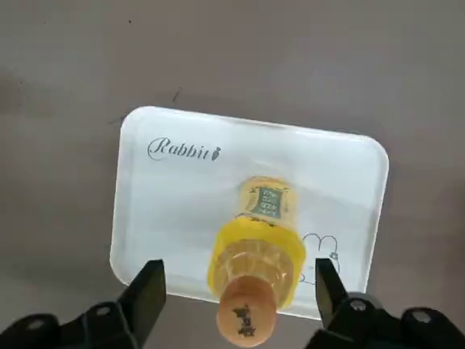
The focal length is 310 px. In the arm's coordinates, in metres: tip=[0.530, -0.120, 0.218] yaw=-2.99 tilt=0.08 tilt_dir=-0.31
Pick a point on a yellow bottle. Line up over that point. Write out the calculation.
Yellow bottle: pixel (259, 251)
Where the gripper would land: (249, 239)
Offset right in the image: about 0.006 m
Offset up in the image: about -0.005 m
Image right, in the arm's axes = (cos(yaw), sin(yaw)) = (cos(-2.99), sin(-2.99)) = (-0.989, -0.151)
Image up, in the arm's axes = (-sin(yaw), cos(yaw)) = (0.151, -0.989)
Move = offset right * image right + offset up * image up = 0.006 * (-0.989, -0.151) + (-0.005) * (0.151, -0.989) = (-0.007, 0.004) m
New position = tip + move = (0.530, -0.120) + (-0.007, 0.004) = (0.523, -0.116) m
Length of the move = sqrt((-0.007)^2 + 0.004^2) = 0.008 m
Lined up to begin with (within 0.02 m)? 0.008 < 0.02, so yes
